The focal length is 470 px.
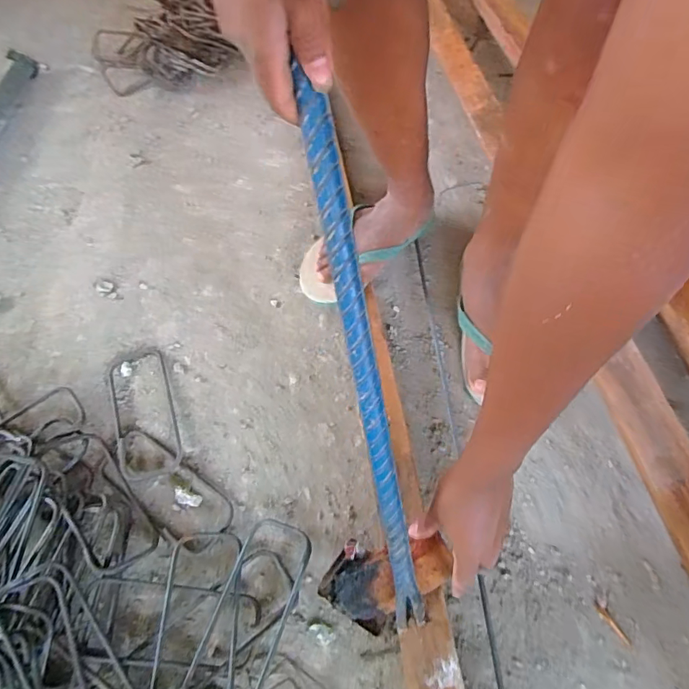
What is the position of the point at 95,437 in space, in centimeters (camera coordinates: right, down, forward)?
(-35.1, 13.2, 67.4)

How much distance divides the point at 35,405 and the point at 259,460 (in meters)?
0.345

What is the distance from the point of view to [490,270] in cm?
63.5

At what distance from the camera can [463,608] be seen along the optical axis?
540 millimetres

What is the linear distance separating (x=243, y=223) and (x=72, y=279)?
304mm

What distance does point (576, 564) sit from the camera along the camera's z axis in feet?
1.802

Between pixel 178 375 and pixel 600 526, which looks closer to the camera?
pixel 600 526

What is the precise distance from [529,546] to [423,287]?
0.408m

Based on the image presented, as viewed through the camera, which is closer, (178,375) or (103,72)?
(178,375)

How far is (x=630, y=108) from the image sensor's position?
0.629 ft

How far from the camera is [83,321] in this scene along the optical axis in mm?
780

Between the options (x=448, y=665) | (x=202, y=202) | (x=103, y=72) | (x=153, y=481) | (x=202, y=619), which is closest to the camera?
(x=448, y=665)

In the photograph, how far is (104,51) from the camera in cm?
111.9

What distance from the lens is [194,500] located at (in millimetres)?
617

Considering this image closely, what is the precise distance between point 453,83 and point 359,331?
0.759 meters

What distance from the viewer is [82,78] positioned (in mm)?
1120

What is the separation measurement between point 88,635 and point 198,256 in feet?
1.885

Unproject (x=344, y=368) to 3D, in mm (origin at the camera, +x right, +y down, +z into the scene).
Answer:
(0, 36, 699)

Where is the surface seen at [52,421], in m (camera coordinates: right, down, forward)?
(-0.420, 0.111, 0.691)

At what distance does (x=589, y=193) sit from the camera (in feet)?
0.739

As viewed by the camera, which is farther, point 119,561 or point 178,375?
point 178,375

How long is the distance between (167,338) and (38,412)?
0.673ft

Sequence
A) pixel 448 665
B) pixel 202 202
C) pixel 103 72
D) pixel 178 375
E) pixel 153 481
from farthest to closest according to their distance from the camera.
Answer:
1. pixel 103 72
2. pixel 202 202
3. pixel 178 375
4. pixel 153 481
5. pixel 448 665
